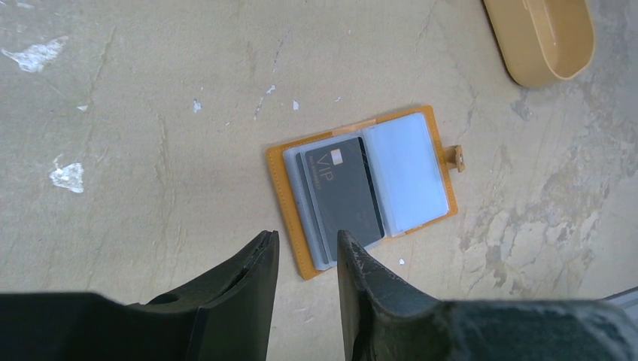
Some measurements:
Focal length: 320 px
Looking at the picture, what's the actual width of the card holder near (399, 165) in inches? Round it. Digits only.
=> 4
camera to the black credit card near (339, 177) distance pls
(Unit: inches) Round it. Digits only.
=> 10
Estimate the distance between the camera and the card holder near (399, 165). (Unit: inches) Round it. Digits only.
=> 11
